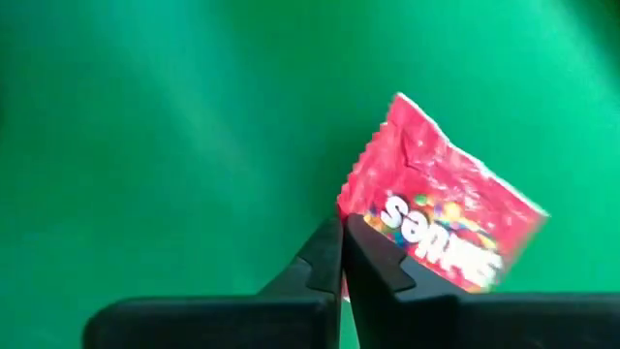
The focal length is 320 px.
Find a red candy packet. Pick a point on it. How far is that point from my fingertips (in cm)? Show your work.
Where the fingertips would meet: at (346, 230), depth ≈ 10.9 cm
Red candy packet: at (427, 194), depth ≈ 11.9 cm
Forward = object depth - fingertip depth = 11.9 - 10.9 = 1.0 cm
Right of the fingertips ≈ 3.2 cm
Down from the fingertips ≈ -1.2 cm
Straight-line distance = √(forward² + right² + down²) = √(1.0² + 3.2² + (-1.2)²) = 3.6 cm
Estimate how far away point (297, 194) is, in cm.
12.8
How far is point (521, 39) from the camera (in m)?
0.129
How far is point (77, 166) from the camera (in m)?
0.124
